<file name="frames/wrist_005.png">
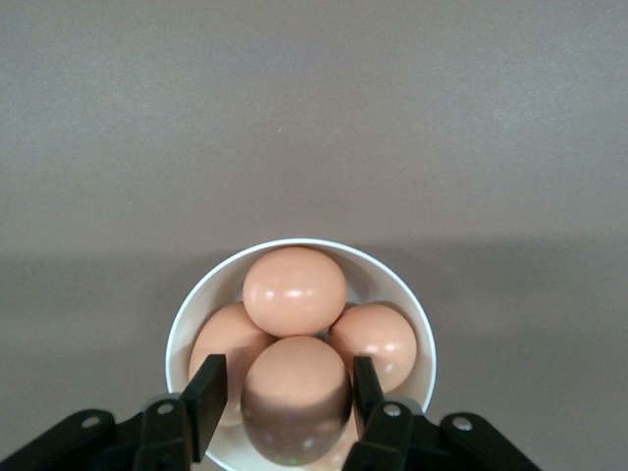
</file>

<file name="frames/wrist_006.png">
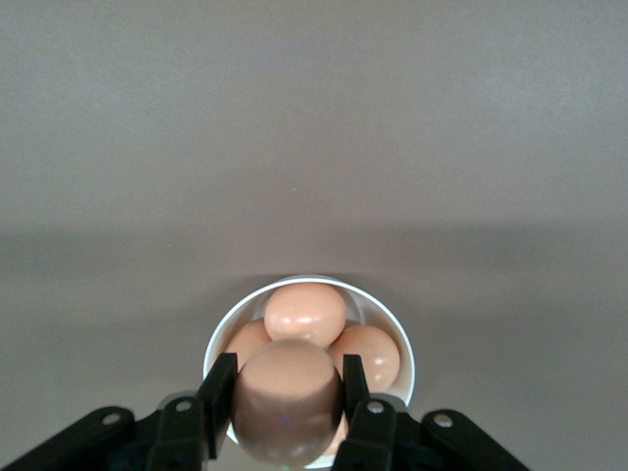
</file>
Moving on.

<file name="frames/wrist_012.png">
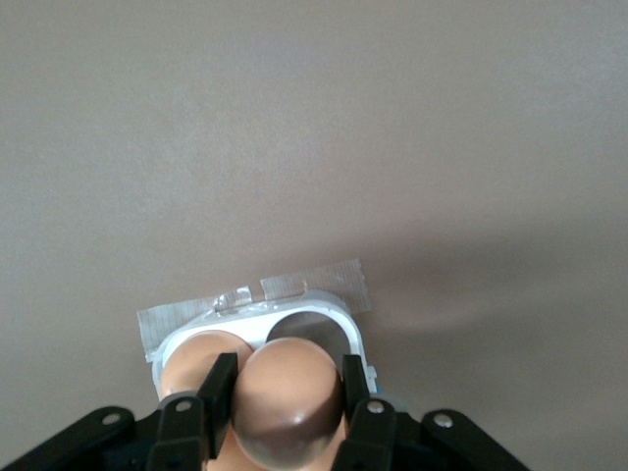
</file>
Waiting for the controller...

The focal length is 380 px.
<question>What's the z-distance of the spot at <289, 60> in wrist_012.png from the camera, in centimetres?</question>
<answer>About 20.7 centimetres.</answer>
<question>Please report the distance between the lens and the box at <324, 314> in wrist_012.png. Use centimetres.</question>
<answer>About 18.5 centimetres.</answer>
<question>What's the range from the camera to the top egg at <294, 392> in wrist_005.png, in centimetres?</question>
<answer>About 13.7 centimetres.</answer>
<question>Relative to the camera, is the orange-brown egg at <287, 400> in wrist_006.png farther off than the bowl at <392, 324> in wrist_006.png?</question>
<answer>No.</answer>
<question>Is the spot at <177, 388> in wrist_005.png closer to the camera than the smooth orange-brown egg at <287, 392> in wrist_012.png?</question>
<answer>No.</answer>
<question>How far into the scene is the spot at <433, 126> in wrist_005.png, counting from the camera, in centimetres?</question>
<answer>About 19.9 centimetres.</answer>
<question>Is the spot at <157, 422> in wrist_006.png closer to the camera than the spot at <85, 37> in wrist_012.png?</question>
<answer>Yes.</answer>
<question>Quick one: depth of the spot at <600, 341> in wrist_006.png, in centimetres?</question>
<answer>About 26.5 centimetres.</answer>
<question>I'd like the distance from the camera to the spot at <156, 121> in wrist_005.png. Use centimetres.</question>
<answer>About 19.4 centimetres.</answer>
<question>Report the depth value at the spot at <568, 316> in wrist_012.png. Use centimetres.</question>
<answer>About 21.3 centimetres.</answer>
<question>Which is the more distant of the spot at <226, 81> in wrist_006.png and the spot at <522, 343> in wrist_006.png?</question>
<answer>The spot at <522, 343> in wrist_006.png.</answer>
